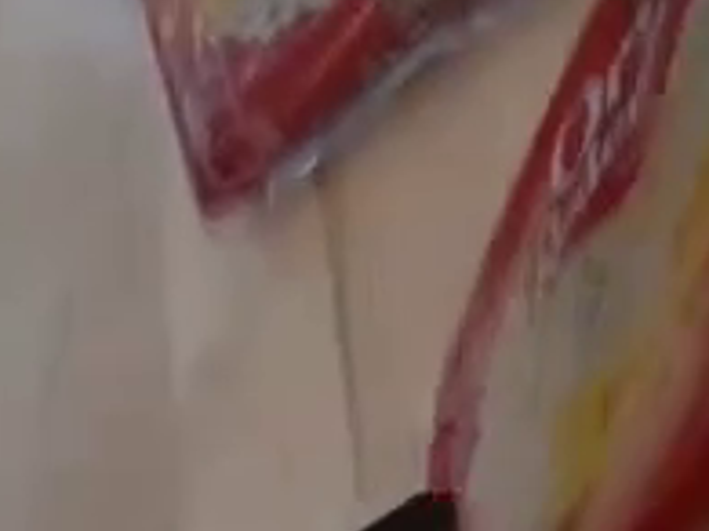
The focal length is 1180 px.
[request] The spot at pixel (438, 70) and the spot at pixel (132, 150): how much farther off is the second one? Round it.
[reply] 7 centimeters
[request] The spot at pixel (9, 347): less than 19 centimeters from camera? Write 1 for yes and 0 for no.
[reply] 0
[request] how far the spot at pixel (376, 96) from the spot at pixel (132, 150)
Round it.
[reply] 9 centimeters
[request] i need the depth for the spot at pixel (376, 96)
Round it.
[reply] 26 centimeters
